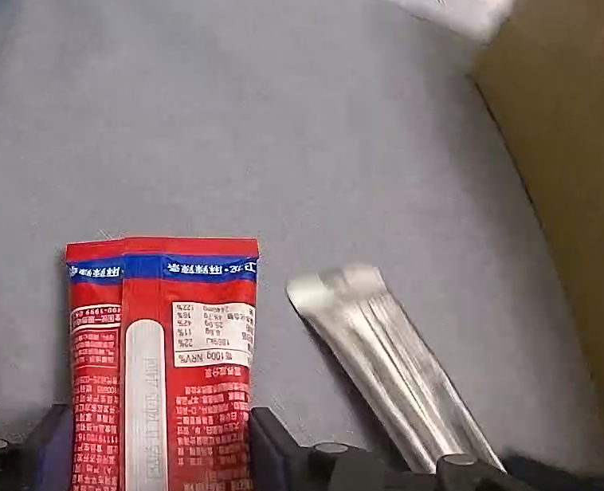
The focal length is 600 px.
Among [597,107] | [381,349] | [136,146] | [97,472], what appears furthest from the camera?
[597,107]

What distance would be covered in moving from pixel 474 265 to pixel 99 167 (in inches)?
6.66

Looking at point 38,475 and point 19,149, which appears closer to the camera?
point 38,475

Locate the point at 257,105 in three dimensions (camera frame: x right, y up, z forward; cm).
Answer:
(-2.0, 6.7, 27.9)

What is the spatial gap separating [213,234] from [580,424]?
0.587ft

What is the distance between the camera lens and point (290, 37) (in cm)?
33.1

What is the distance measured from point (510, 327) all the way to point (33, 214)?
0.202 metres

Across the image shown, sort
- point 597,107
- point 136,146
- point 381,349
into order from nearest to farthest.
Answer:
1. point 381,349
2. point 136,146
3. point 597,107

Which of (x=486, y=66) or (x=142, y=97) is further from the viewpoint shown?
(x=486, y=66)

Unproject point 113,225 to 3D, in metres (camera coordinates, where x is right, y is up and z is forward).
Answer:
(-0.068, 0.008, 0.208)

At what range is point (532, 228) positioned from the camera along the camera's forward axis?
1.000 feet

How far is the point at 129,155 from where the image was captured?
23.2 centimetres

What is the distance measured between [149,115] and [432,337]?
0.499 ft

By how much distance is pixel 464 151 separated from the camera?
32.3 cm

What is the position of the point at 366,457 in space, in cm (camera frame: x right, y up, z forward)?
(1.3, -3.7, 10.0)

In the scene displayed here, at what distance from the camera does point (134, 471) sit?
13.0cm

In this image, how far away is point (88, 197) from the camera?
0.212 m

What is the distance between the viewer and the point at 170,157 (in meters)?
0.238

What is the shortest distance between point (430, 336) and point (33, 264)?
151 mm

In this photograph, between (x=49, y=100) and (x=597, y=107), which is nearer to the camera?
(x=49, y=100)

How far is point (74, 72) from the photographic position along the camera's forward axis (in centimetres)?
25.6

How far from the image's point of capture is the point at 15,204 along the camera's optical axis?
7.85 inches

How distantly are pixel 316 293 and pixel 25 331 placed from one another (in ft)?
0.340
